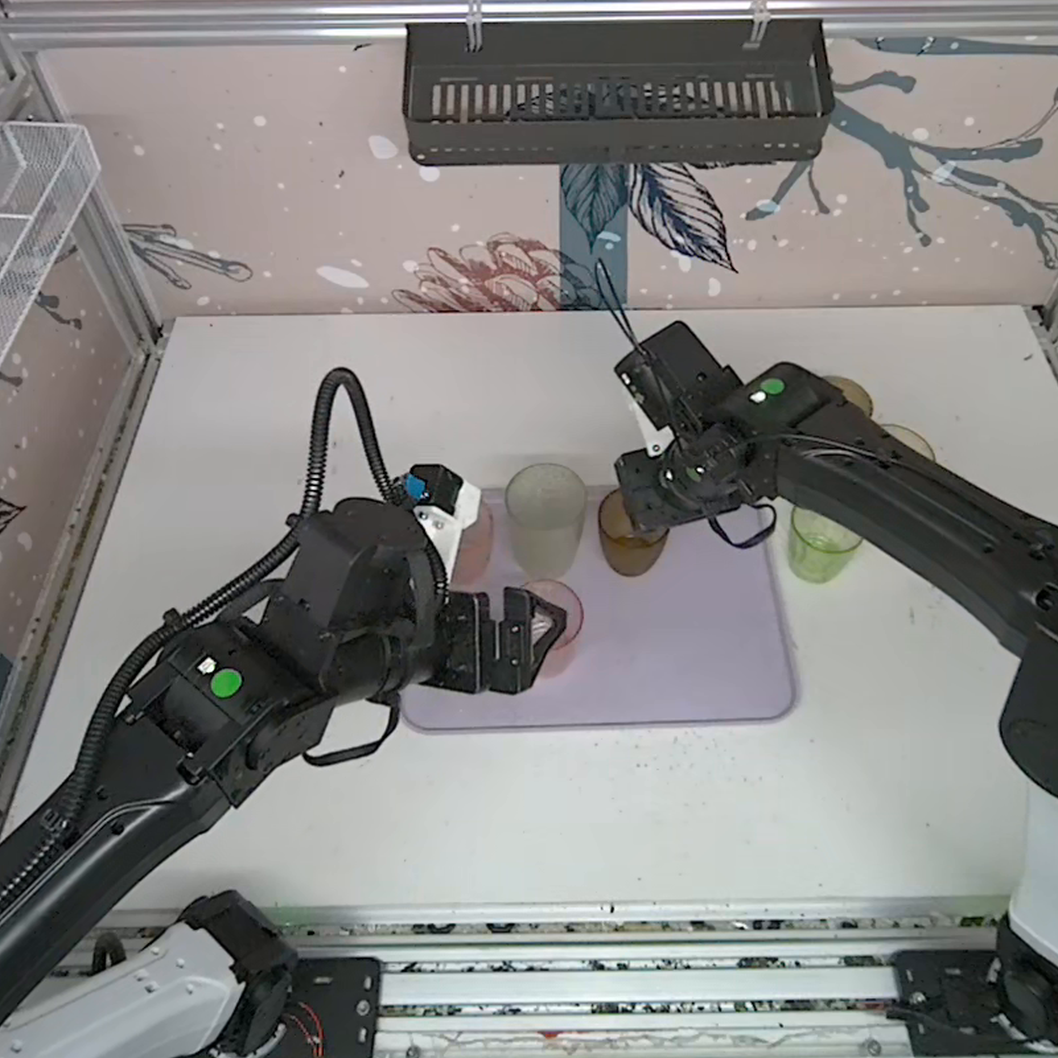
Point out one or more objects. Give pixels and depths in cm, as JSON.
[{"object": "aluminium frame top rail", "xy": [19, 8], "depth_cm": 93.7}, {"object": "black hanging wire basket", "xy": [470, 99], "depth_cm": 94.7}]
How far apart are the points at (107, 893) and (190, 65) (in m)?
0.82
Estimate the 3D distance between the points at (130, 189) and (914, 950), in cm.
109.5
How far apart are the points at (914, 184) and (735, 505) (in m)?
0.55
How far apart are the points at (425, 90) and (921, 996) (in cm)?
89.5
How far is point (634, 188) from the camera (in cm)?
114.0
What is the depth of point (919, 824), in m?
0.84
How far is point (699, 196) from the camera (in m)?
1.14
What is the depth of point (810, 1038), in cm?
73.4
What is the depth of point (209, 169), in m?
1.09
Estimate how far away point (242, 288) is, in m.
1.23
